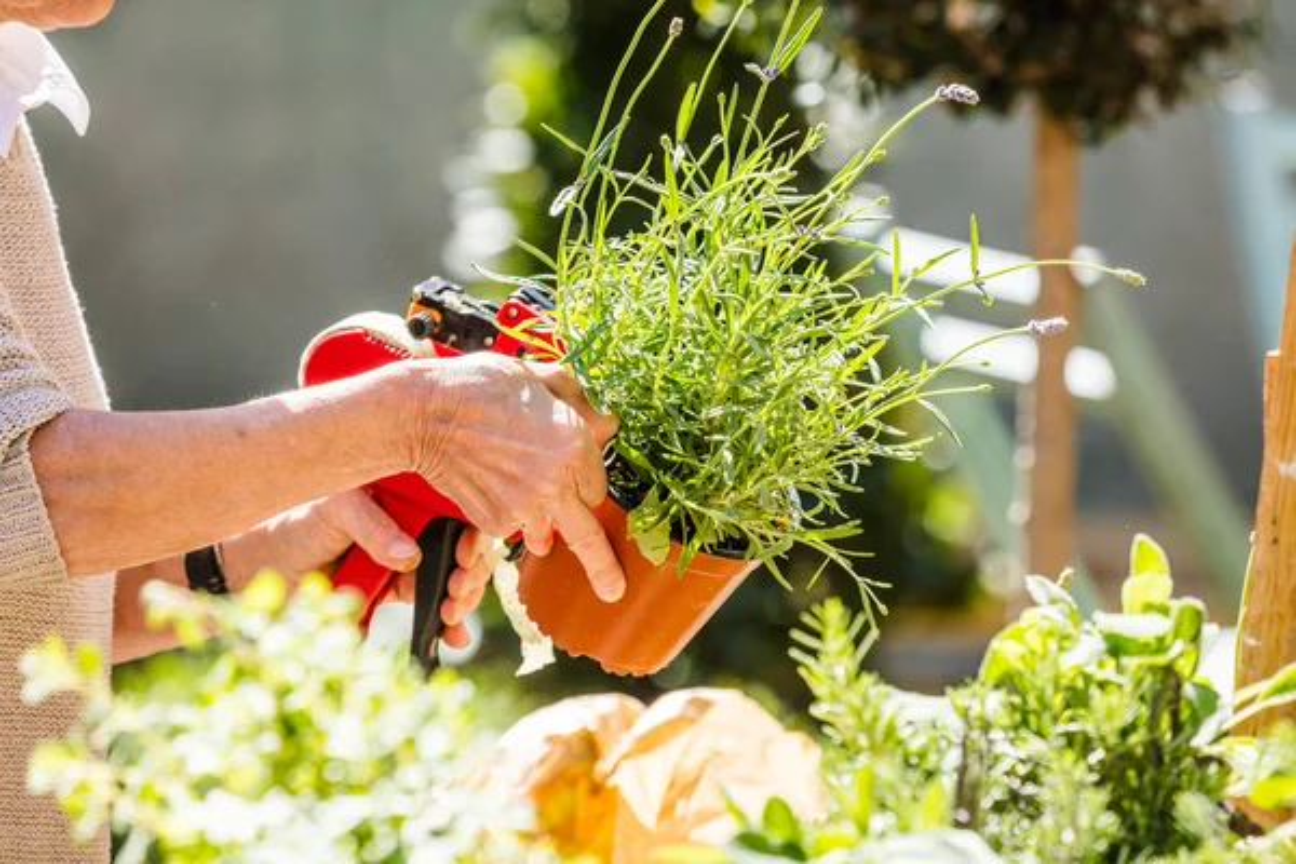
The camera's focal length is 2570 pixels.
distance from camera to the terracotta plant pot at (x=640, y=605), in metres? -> approx. 1.294 m
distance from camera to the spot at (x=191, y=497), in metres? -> approx. 1.263 m
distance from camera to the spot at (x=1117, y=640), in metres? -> approx. 1.179 m
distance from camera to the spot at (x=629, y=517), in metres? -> approx. 1.268 m
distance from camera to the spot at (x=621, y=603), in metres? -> approx. 1.297 m
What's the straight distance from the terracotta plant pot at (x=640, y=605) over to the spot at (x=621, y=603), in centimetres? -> approx. 1.0 cm
